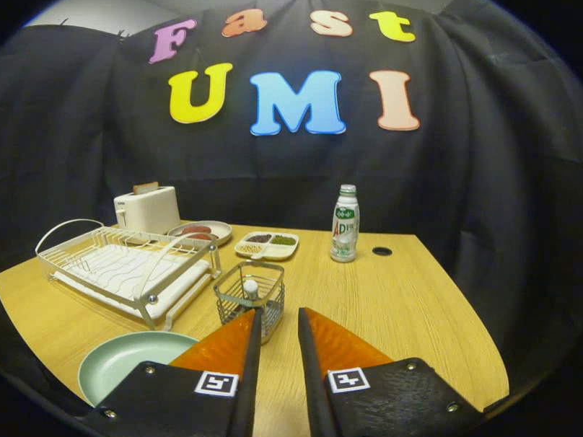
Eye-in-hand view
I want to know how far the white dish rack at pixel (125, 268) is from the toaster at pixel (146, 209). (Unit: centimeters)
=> It comes to 25.0 cm.
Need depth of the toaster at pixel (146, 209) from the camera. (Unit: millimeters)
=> I'd say 598 mm.
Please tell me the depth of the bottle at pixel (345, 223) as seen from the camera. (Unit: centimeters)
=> Roughly 50.4 cm from the viewpoint.
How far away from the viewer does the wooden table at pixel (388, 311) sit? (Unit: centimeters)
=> It's 33.1 cm away.
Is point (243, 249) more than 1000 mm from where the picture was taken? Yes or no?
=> No
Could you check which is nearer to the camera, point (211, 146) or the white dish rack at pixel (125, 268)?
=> The closer one is the white dish rack at pixel (125, 268).
